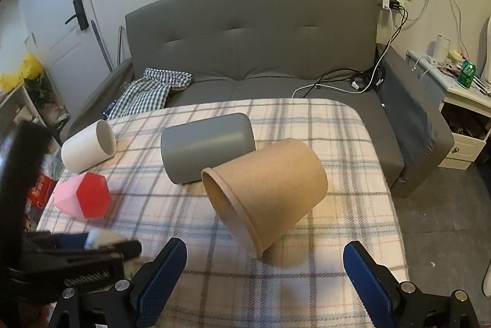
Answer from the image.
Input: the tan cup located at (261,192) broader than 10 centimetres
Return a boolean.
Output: False
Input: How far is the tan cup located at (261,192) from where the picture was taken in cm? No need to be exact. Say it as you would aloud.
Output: Fifteen centimetres
